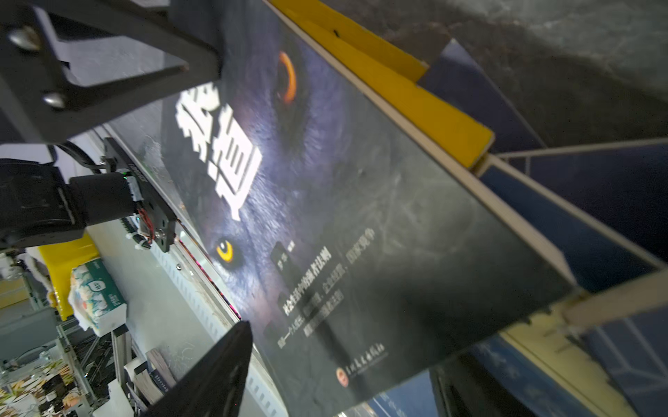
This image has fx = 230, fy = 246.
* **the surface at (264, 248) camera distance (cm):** 12.1
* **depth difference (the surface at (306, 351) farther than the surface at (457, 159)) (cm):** 4.6
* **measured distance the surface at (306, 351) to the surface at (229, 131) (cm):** 11.2
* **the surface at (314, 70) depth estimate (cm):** 8.2
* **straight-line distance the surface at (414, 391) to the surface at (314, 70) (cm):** 12.8
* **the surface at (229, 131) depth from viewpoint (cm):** 12.4
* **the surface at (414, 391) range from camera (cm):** 10.1
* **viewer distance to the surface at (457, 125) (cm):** 7.1
